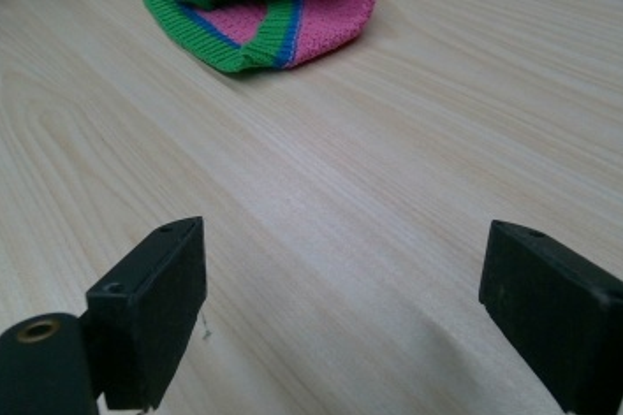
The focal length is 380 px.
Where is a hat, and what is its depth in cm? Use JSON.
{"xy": [273, 27], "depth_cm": 20.9}
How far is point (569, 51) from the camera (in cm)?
19.0
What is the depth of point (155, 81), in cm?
20.2
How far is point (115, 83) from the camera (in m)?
0.205
